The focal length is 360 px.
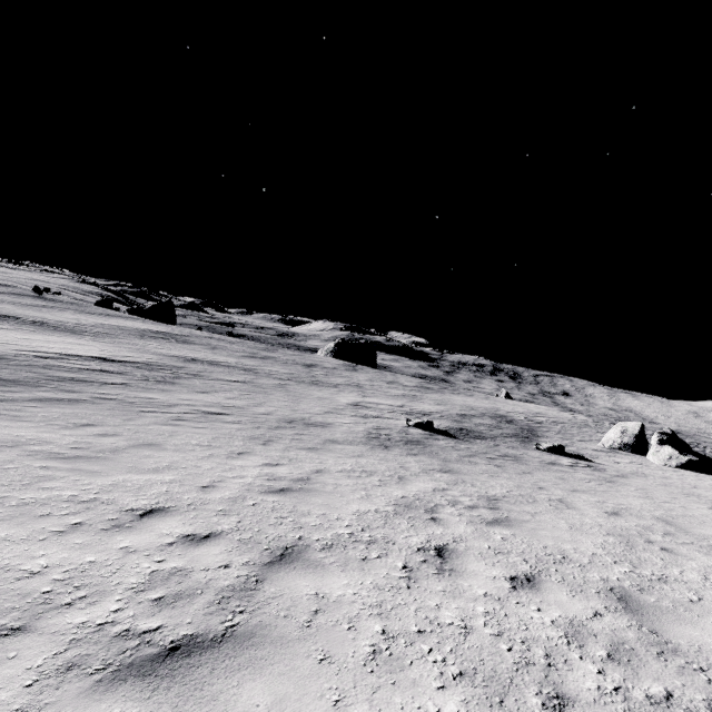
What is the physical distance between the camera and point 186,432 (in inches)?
405

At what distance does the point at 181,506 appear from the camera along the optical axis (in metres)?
5.39

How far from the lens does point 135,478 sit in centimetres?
634

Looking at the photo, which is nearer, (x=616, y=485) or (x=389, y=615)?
(x=389, y=615)

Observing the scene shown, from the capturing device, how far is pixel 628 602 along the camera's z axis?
4262mm

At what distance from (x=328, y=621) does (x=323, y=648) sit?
342 mm

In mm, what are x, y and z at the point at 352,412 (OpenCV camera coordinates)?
(-225, 3250, 20594)

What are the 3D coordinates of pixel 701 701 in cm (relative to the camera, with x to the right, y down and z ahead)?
(270, 270, 279)

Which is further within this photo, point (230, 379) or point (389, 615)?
point (230, 379)

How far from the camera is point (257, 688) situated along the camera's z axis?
2.44 metres

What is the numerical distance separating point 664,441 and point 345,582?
2619 cm

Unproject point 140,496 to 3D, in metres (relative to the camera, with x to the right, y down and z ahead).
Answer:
(-3.36, 2.20, 5.56)

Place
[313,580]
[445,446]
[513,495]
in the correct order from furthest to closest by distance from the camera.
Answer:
[445,446], [513,495], [313,580]

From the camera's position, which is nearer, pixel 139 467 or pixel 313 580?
pixel 313 580

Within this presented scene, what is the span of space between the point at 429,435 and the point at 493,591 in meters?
13.8

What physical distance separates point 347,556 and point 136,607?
2.32 metres

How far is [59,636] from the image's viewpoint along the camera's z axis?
106 inches

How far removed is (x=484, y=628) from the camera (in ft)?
11.2

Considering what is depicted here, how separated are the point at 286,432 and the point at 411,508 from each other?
691cm

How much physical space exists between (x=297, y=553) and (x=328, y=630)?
144cm

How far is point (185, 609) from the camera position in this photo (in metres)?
3.17

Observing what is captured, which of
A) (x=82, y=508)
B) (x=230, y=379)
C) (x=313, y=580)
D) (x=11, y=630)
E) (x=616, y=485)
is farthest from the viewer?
(x=230, y=379)

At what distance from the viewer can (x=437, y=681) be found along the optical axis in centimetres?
267
